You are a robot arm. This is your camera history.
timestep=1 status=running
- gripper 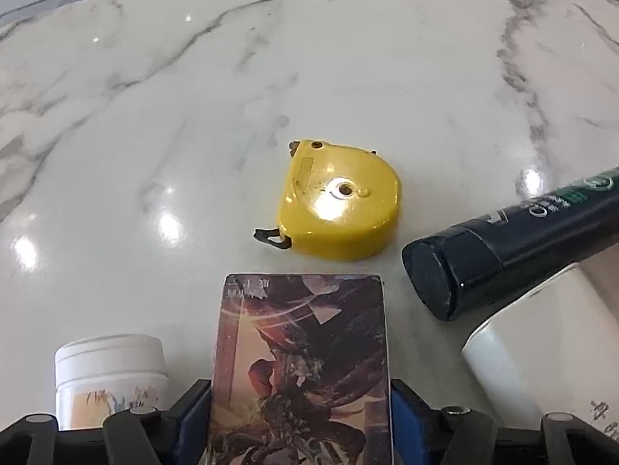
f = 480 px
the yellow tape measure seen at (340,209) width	4.8 cm
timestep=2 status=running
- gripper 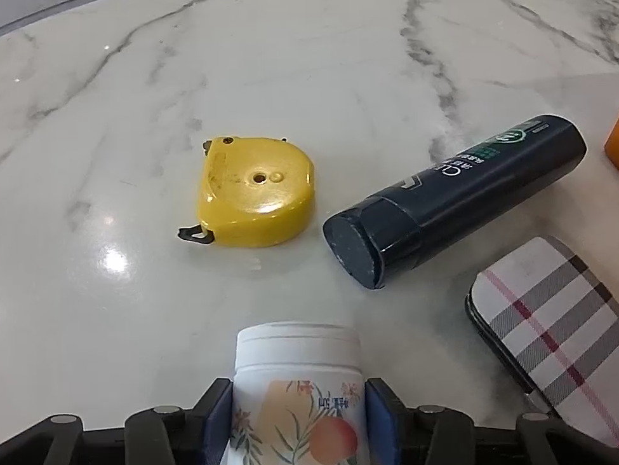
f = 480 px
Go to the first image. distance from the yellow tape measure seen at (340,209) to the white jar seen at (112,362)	10.2 cm
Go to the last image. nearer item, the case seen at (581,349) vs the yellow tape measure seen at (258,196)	the case
